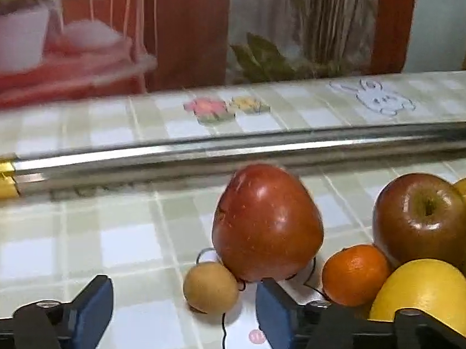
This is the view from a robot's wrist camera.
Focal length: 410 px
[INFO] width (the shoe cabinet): not in frame
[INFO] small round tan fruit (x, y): <211, 288>
